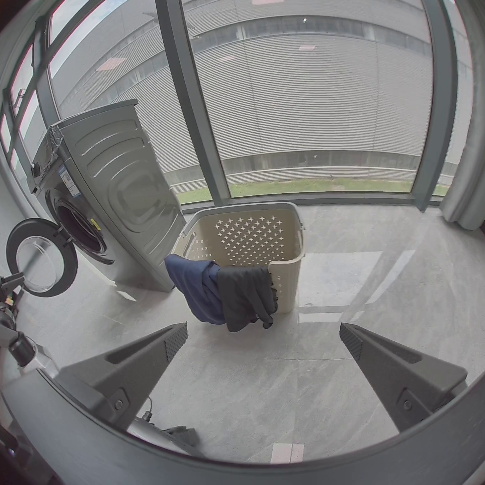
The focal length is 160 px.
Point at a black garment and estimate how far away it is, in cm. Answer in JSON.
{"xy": [247, 293], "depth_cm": 41.0}
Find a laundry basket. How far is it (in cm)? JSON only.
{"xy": [245, 235], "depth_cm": 64.7}
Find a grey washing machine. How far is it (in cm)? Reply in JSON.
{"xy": [121, 231], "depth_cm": 48.7}
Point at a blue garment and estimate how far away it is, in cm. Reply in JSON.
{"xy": [194, 278], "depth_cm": 39.4}
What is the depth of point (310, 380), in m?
0.431
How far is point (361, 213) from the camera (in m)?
0.975
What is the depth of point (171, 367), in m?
0.506
